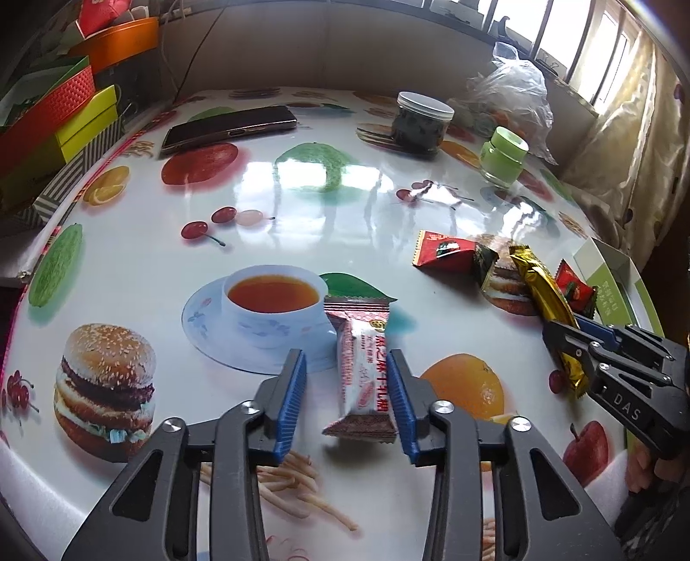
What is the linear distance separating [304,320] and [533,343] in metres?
0.159

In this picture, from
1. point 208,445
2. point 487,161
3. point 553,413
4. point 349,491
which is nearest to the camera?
point 208,445

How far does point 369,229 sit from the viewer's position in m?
0.185

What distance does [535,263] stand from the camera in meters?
0.165

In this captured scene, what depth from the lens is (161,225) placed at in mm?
163

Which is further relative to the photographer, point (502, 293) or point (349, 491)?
point (502, 293)

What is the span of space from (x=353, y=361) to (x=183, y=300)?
10.4 centimetres

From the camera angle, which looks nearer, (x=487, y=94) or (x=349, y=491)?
(x=349, y=491)

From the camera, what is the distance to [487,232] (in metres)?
0.209

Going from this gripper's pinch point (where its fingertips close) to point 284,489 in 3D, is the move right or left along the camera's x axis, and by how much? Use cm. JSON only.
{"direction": "left", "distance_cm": 2.6}

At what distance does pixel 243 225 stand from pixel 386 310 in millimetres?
114

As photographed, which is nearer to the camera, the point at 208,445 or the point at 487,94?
the point at 208,445

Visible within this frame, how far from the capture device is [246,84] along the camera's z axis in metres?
0.372

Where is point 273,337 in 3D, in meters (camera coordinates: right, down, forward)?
(-0.036, 0.024, 0.133)

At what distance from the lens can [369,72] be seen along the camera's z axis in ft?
1.267

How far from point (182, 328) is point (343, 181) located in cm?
16.9

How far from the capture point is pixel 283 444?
0.070 m

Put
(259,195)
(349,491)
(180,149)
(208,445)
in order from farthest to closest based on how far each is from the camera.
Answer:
(180,149), (259,195), (349,491), (208,445)

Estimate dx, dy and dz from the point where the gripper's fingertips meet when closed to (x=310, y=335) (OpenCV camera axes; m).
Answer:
(-0.017, -0.011, 0.006)

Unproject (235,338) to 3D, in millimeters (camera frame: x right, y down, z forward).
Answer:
(-56, 25, 129)

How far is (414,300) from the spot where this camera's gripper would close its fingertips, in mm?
58

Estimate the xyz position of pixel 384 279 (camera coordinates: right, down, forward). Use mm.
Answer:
(26, -6, 162)

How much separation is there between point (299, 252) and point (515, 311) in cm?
15.9

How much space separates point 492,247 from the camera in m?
0.198

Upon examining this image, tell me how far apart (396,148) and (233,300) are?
0.798 feet

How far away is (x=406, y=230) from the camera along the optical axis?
0.191 m

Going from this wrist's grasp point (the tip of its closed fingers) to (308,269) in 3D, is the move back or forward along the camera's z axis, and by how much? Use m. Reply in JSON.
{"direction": "forward", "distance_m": 0.028}
